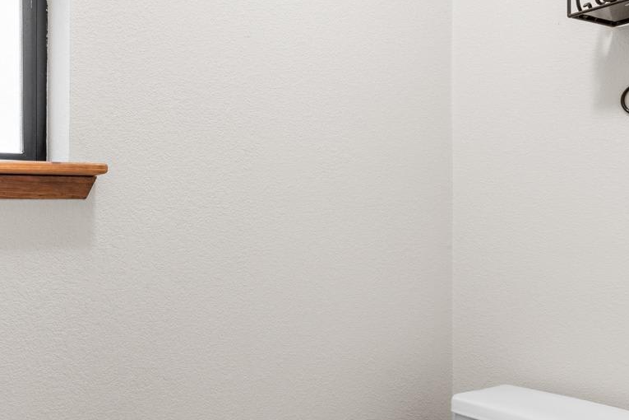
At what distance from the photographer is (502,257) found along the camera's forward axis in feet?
5.61

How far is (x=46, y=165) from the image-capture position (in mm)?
1038

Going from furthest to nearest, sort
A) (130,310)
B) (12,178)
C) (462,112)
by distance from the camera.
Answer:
(462,112)
(130,310)
(12,178)

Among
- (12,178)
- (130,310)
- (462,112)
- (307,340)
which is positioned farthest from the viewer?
(462,112)

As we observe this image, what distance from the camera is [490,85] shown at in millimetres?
1727

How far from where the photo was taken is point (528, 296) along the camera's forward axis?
1670mm

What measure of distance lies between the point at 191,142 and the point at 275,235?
0.88ft

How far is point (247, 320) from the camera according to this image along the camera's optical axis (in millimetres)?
1372

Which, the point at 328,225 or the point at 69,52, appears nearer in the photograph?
the point at 69,52

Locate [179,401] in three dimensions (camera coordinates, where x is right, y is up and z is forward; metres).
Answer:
(-0.26, -0.36, 1.27)

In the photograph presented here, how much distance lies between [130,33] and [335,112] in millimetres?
512

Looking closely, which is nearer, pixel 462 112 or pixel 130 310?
pixel 130 310

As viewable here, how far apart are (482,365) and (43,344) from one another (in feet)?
3.48

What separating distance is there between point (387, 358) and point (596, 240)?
494mm

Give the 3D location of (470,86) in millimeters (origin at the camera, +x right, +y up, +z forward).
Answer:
(355, 297, 1763)

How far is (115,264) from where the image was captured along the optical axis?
1179 millimetres

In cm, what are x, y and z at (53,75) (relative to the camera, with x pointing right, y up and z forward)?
(-47, 24, 117)

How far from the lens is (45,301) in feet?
3.58

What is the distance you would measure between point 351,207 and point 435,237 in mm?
295

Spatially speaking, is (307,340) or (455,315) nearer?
(307,340)

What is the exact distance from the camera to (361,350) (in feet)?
5.19

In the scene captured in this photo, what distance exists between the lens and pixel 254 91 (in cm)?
137

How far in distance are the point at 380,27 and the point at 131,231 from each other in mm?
775
